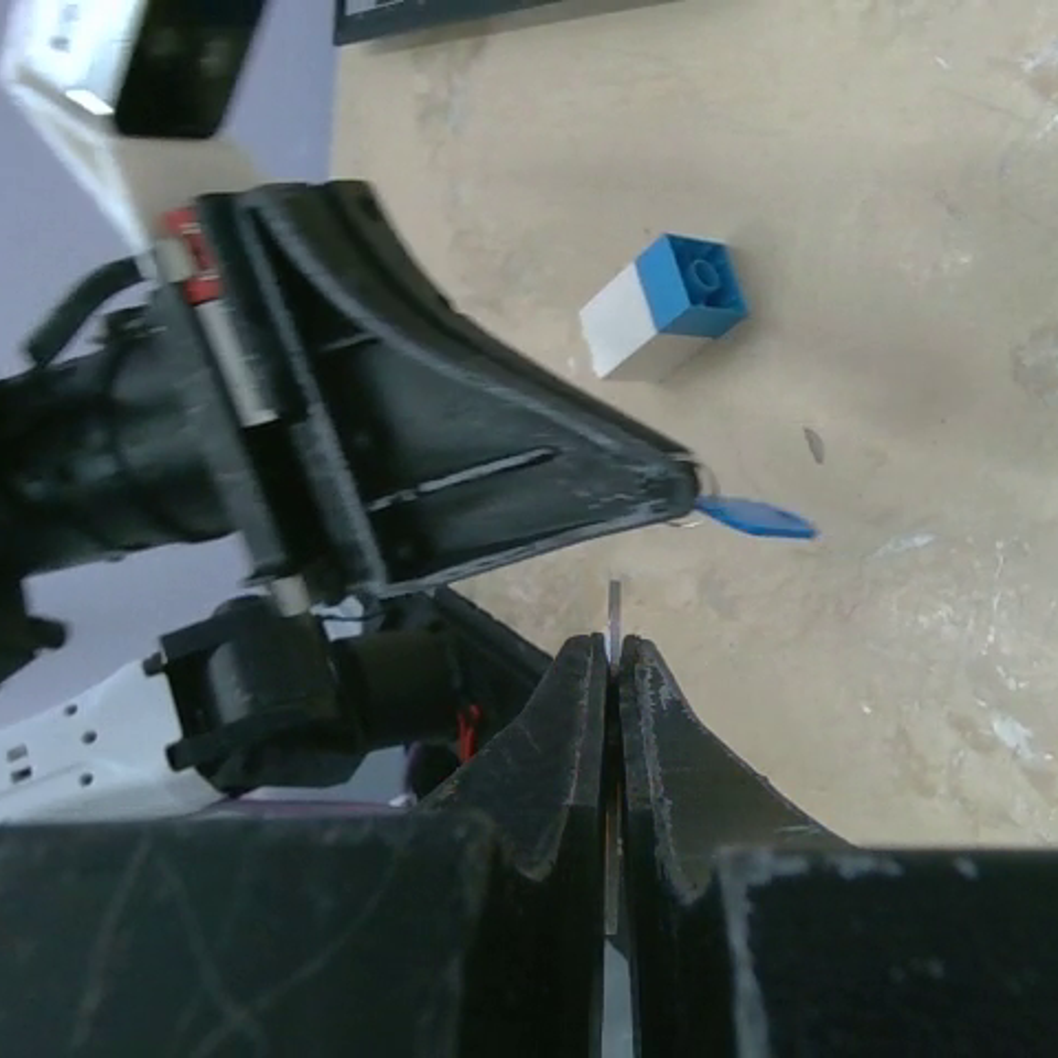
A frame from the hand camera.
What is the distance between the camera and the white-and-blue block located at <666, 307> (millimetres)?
Maybe 355 mm.

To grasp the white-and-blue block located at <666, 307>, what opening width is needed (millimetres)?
42 mm wide.

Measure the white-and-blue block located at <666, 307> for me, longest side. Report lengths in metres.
Probably 0.067 m.

